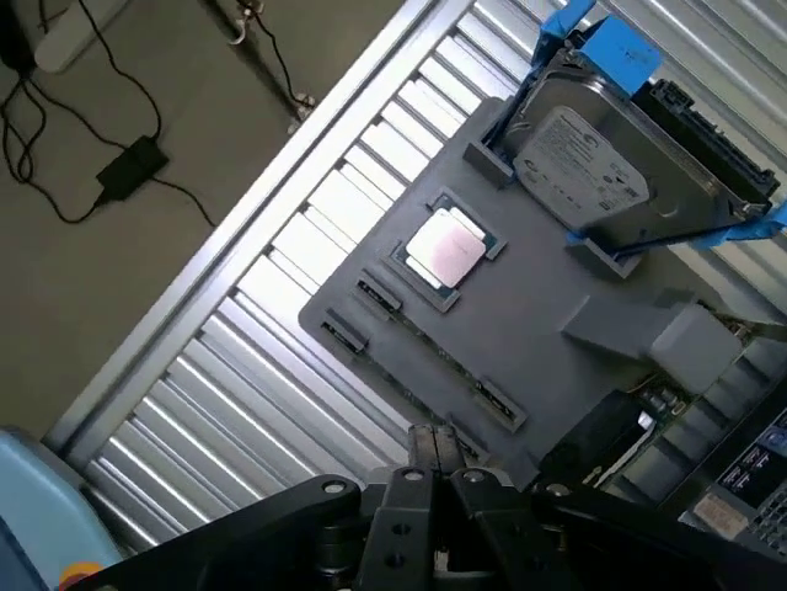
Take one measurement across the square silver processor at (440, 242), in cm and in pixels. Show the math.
Physical size ≈ 4.2 cm
Edges: (422, 227), (471, 269)
Size in pixels = sqrt((471 - 422)^2 + (269 - 227)^2) = 65 px
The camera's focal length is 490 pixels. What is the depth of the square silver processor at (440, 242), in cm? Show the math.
Distance from the camera = focal length * physical size / size in pixels = 490 * 4.2 / 65 = 31.7 cm
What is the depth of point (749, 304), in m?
0.334
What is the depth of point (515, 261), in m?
0.330
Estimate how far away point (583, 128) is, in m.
0.211
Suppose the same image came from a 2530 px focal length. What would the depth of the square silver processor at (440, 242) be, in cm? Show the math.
Distance from the camera = focal length * physical size / size in pixels = 2530 * 4.2 / 65 = 163.5 cm
